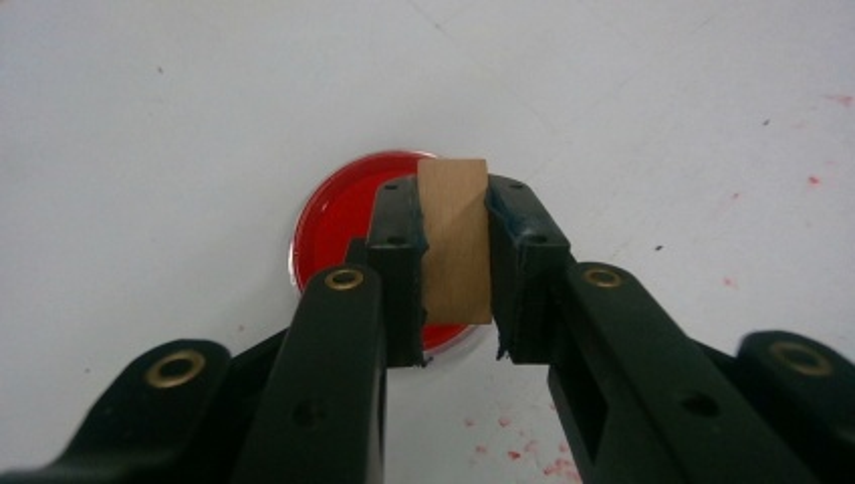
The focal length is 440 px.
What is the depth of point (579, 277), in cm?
7.9
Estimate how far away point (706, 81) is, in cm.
19.4
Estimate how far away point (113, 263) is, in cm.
17.2
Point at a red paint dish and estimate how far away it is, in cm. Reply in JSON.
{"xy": [333, 220], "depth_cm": 16.4}
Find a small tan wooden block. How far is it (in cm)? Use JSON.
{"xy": [452, 178], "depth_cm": 10.6}
